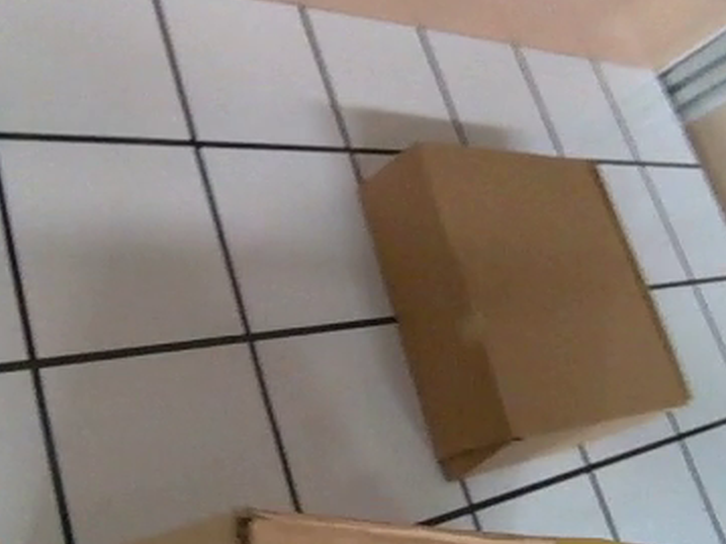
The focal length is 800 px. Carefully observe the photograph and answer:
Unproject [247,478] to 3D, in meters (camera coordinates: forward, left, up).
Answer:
(0.329, 0.048, -0.086)

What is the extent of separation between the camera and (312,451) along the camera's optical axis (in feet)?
1.163

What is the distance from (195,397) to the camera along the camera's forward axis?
0.328 meters

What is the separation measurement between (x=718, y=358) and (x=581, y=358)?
0.240 metres

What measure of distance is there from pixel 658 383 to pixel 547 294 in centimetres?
8.6

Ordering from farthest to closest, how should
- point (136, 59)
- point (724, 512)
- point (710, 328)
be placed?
point (710, 328) → point (724, 512) → point (136, 59)

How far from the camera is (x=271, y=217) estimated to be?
0.395 metres

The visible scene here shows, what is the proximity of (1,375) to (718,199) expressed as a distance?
0.642 meters

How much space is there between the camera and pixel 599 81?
26.29 inches

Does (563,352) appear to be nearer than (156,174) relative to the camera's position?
No

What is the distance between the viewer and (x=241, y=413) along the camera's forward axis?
1.114ft

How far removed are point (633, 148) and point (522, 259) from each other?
0.286 m

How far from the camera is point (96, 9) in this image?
14.89 inches

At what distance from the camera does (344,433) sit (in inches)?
14.56

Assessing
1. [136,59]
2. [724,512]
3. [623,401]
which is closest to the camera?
[136,59]

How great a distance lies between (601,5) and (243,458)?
1.438 feet

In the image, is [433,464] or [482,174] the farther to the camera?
[482,174]

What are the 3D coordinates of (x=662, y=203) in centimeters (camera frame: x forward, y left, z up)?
(64.8, -22.8, 5.3)

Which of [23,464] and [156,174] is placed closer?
[23,464]

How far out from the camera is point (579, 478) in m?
0.459

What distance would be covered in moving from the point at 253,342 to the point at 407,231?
103 mm

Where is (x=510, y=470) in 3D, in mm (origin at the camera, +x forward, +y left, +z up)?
(428, -76, -104)

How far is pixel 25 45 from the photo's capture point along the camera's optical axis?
1.130 ft
